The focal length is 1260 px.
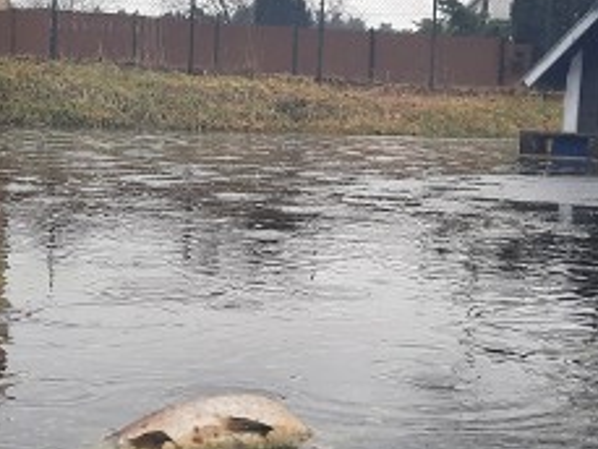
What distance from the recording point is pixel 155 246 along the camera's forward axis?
21.7ft

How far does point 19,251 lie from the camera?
6.20 metres

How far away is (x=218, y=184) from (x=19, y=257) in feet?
16.9

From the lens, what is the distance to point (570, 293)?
215 inches

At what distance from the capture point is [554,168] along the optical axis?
16.0 m

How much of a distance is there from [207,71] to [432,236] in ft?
66.6

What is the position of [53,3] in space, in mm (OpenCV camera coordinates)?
(-5736, -5155, 29491)

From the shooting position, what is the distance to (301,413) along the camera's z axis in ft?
10.8

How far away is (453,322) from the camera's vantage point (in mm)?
4690

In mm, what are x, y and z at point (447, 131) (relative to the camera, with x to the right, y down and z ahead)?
(3093, -1926, 26297)

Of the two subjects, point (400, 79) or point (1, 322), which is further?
point (400, 79)

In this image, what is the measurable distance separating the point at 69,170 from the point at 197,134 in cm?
998

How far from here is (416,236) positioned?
24.6ft

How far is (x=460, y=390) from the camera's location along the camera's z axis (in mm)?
3600

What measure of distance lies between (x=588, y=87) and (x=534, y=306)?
49.6 feet

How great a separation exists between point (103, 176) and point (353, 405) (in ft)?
27.6

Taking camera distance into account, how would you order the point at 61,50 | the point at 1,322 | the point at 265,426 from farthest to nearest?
the point at 61,50, the point at 1,322, the point at 265,426

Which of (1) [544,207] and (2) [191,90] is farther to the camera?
(2) [191,90]

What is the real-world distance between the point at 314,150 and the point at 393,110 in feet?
29.2

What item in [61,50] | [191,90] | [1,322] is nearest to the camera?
[1,322]

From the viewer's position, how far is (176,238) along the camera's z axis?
699 cm

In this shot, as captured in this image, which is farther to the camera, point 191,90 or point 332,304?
point 191,90

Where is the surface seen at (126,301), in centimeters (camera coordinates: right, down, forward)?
(-67, 30, 491)
